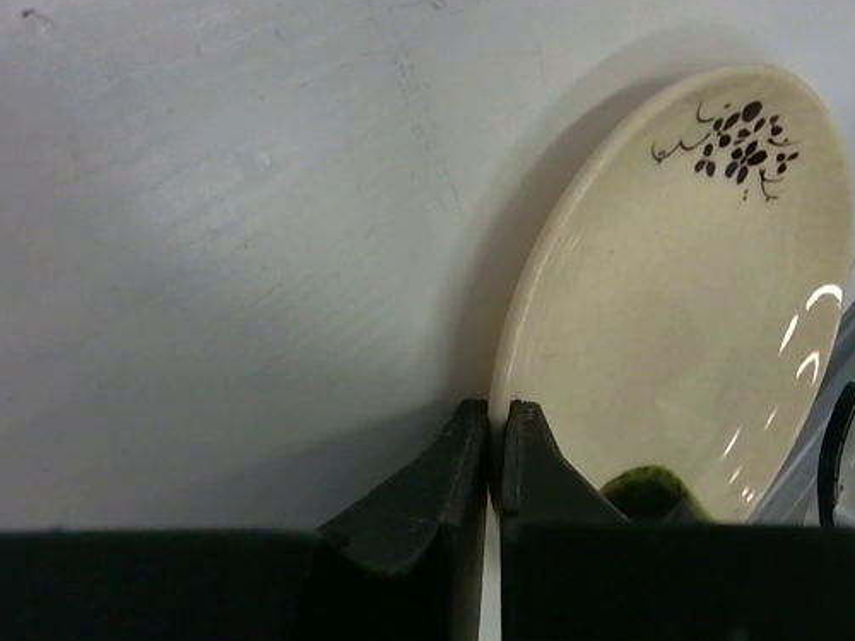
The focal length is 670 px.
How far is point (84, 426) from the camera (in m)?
0.094
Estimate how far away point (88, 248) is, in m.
0.088
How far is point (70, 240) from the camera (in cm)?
8.6
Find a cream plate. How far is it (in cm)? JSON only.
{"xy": [676, 313], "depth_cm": 18.4}
